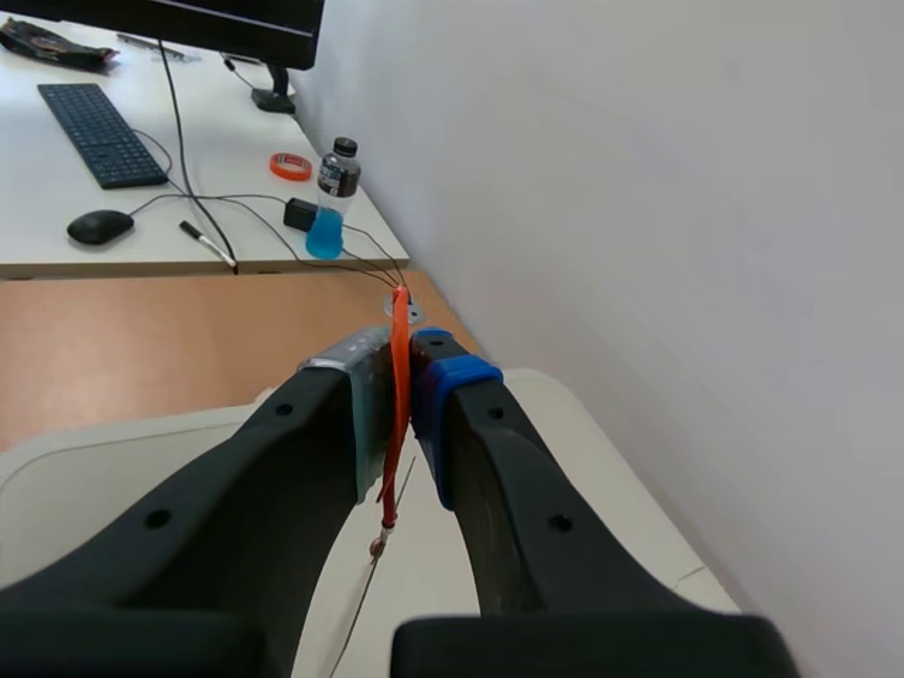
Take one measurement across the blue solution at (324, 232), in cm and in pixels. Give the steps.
Real size ≈ 9.0 cm
Edges: (324, 209), (324, 259)
Apparent size = 259 - 209 = 50 px
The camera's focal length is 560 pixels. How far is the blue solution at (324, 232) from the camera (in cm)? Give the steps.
Depth = focal length × real size / apparent size = 560 × 9.0 / 50 = 100.8 cm
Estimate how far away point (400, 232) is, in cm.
117.9
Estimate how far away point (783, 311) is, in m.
0.57
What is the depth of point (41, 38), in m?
1.23
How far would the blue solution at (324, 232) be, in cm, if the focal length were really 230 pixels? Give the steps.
Depth = focal length × real size / apparent size = 230 × 9.0 / 50 = 41.4 cm
